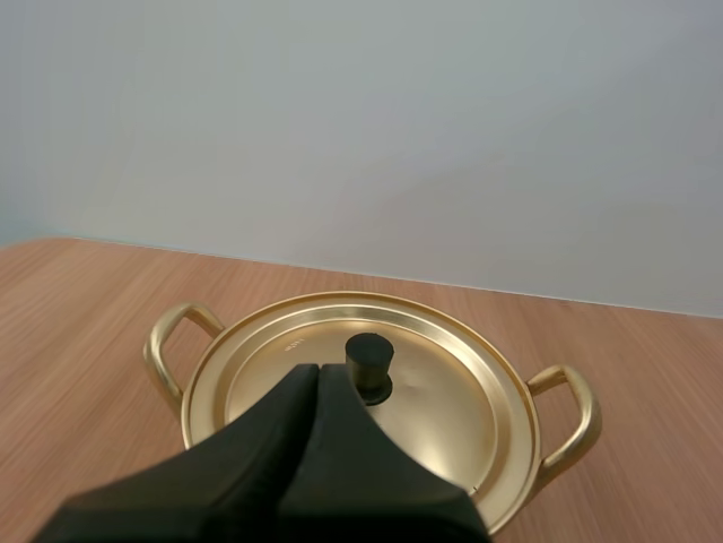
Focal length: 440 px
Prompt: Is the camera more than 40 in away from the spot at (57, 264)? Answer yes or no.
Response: No

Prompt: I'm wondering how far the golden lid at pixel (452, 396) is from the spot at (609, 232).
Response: It's about 11.2 in.

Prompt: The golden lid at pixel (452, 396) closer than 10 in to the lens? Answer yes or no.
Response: Yes

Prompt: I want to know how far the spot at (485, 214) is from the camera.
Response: I'd say 15.9 in.

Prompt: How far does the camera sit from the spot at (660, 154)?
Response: That's 14.4 in.

